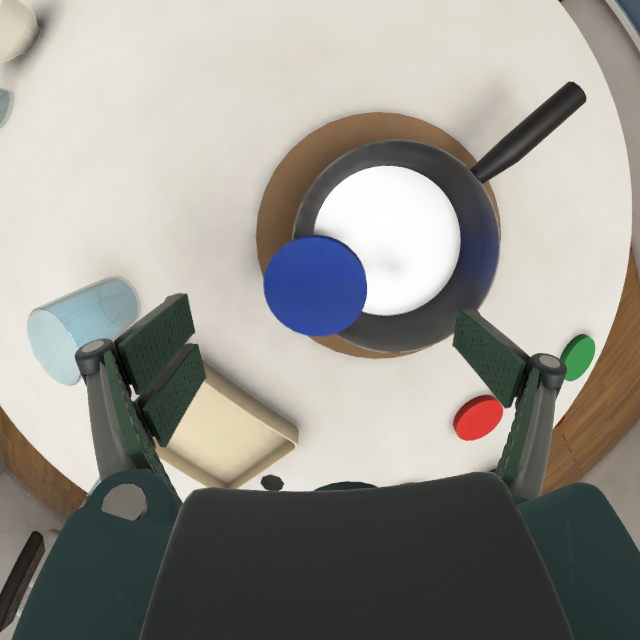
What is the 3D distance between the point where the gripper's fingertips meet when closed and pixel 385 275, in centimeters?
10.2

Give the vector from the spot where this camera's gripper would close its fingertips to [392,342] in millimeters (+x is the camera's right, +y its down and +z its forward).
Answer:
(55, 10, 59)

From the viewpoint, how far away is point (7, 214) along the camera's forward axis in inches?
8.51

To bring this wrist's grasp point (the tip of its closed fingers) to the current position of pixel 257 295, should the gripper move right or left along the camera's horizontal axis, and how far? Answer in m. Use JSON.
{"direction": "left", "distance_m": 0.062}

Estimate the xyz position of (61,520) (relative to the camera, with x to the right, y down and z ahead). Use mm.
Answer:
(-3359, 2605, 2104)

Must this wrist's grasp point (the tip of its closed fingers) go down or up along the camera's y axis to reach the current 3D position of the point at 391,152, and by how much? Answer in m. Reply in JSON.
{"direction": "up", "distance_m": 0.128}

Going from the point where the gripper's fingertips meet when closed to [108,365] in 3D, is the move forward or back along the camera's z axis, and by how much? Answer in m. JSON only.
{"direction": "back", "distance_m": 0.088}

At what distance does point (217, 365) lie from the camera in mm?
300

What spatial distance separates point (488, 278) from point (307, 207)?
0.151m

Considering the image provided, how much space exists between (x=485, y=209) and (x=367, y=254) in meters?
0.105

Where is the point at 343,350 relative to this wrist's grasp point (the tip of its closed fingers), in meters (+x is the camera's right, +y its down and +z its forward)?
(0.019, 0.022, 0.108)

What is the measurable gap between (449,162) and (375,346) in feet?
0.497

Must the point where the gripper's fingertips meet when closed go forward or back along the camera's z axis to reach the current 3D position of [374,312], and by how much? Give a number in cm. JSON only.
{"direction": "forward", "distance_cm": 8.8}

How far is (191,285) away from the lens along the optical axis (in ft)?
0.869

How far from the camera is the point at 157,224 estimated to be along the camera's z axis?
0.788ft

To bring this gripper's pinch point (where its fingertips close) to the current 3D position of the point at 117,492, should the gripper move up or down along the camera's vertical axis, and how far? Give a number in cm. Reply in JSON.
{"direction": "down", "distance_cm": 2.5}

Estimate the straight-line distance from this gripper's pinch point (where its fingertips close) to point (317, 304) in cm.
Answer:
3.0

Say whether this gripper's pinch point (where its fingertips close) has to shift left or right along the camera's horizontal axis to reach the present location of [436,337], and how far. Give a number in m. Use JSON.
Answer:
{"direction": "right", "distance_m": 0.091}

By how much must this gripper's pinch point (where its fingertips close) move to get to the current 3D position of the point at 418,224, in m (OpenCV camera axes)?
(0.080, -0.089, 0.056)

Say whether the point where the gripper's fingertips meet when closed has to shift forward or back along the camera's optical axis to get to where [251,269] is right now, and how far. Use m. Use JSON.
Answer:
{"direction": "forward", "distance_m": 0.084}
